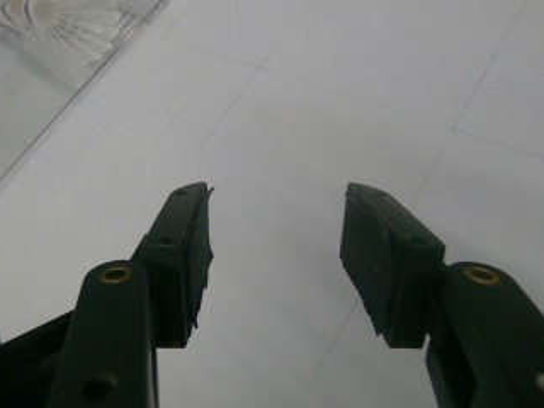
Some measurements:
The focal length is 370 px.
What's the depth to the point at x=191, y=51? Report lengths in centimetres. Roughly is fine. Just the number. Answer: 26
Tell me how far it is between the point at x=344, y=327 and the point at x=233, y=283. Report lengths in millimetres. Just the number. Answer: 55
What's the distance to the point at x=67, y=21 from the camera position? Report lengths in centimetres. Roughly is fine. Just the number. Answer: 30
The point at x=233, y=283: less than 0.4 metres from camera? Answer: yes
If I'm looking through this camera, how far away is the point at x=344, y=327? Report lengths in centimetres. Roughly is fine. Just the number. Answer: 16
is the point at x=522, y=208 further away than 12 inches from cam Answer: no
